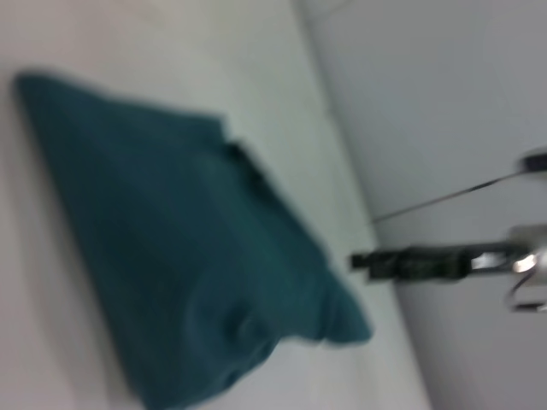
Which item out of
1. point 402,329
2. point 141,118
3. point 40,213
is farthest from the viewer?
point 402,329

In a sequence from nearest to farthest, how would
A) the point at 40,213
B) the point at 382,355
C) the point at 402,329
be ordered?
1. the point at 40,213
2. the point at 382,355
3. the point at 402,329

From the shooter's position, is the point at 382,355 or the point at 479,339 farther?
the point at 479,339

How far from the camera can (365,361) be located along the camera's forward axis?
0.598 meters

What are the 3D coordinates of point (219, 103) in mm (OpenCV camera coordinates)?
(-47, -101, 500)

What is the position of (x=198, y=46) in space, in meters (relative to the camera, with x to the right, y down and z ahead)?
(-0.067, -0.157, 0.505)

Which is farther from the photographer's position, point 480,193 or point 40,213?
point 480,193

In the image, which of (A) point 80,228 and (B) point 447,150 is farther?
(B) point 447,150

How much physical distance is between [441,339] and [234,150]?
0.539 metres

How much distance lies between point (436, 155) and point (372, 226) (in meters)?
0.161

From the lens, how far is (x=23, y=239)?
0.270 m

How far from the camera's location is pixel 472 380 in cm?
82.2

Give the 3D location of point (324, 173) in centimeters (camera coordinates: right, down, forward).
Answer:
(7.5, -4.6, 68.8)

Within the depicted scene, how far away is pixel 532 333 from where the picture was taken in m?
0.783

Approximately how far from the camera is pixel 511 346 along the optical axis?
79.7cm

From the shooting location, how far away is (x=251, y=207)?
0.478 m

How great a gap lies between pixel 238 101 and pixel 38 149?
0.890 ft

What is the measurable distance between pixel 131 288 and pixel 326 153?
0.455 metres

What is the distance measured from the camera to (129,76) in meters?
0.393

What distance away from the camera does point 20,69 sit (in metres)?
0.305

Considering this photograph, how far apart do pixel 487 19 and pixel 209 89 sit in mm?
532

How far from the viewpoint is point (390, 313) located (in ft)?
2.391

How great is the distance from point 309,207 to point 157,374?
1.081 feet
